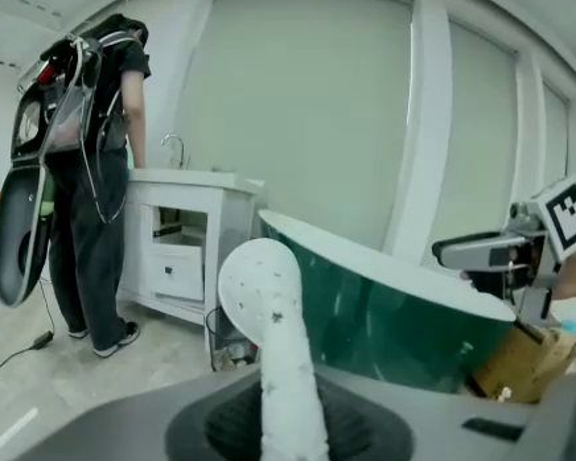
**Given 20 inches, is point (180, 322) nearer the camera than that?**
nope

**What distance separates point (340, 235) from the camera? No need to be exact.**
Roughly 128 centimeters from the viewpoint.

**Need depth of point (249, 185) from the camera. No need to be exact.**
It's roughly 86 centimeters from the lens.

